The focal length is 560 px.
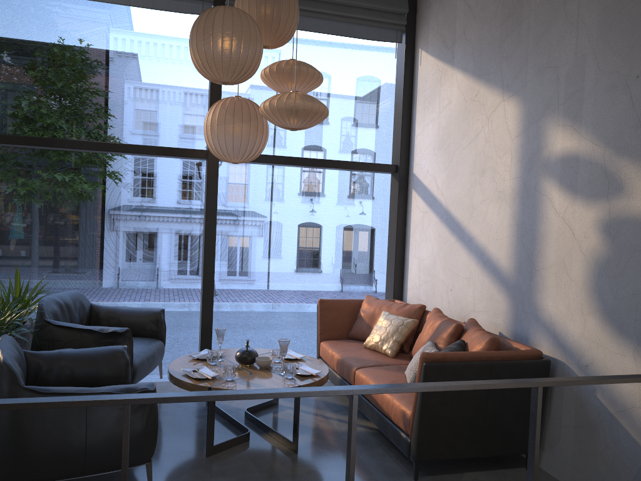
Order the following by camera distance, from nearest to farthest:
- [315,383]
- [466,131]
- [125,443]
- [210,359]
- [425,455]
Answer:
[125,443], [425,455], [315,383], [210,359], [466,131]

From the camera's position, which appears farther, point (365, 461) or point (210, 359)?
point (210, 359)

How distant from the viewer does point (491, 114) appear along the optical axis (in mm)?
4044

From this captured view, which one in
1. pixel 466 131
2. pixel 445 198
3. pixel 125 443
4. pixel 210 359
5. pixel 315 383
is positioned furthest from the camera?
pixel 445 198

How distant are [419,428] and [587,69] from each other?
7.30ft

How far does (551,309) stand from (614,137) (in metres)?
1.06

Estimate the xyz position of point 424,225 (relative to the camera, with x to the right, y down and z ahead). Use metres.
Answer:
(0.94, -0.13, 5.01)

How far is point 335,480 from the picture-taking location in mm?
3102

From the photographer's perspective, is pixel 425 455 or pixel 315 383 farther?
pixel 315 383

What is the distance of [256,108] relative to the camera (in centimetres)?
393

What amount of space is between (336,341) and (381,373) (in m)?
1.08

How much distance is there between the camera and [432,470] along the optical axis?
3.30m

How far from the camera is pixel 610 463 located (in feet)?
9.42

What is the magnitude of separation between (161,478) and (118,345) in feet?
3.56

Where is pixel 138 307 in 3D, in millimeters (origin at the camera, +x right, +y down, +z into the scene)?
(-1525, 564, 4654)

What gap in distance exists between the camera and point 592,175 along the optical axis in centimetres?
306

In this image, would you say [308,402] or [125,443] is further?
[308,402]

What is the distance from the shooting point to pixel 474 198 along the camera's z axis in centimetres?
422

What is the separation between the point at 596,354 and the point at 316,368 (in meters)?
1.76

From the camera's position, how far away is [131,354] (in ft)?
12.5

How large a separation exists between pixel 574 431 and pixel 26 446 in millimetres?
2845

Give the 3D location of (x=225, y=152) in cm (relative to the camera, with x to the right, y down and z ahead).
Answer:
(-67, -62, 390)

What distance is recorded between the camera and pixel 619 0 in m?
2.92
